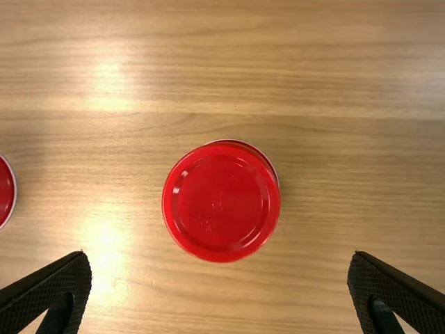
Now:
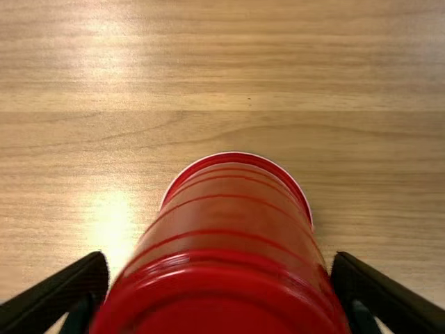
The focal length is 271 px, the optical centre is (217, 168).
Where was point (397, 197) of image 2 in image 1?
[330, 171]
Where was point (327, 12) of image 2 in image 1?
[284, 57]
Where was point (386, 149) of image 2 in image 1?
[322, 140]
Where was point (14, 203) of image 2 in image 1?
[74, 171]
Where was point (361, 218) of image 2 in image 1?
[308, 185]
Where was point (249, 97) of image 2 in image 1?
[236, 106]
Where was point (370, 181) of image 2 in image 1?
[313, 160]
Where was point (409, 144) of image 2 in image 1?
[336, 137]
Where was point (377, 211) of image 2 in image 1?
[318, 180]
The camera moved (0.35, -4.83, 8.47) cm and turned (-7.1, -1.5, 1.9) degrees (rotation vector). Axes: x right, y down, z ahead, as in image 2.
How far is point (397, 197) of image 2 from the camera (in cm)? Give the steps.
Match in image 1: (330, 171)
Lens distortion: small
With the camera's turn undone = (330, 171) rotated by (7.1, 1.5, -1.9) degrees = (339, 133)
Parallax in y = 133 - 197 = -64 px
Pixels from centre = 133 - 168 = -35 px
Depth = (focal length * move down - pixels from centre * move ahead) / parallax = (271 * (-4.83) - (-35) * 8.47) / (-64) = (-1308.93 - (-296.45)) / (-64) = -1012.48 / (-64) = 15.8 cm
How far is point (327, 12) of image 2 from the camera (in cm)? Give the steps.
Match in image 1: (284, 57)
Lens distortion: small
With the camera's turn undone = (284, 57) rotated by (7.1, 1.5, -1.9) degrees = (291, 12)
Parallax in x = 291 - 327 = -36 px
Pixels from centre = 291 - 217 = 74 px
Depth = (focal length * move right - pixels from centre * move ahead) / parallax = (271 * 0.35 - 74 * 8.47) / (-36) = (94.85 - 626.78) / (-36) = -531.93 / (-36) = 14.8 cm
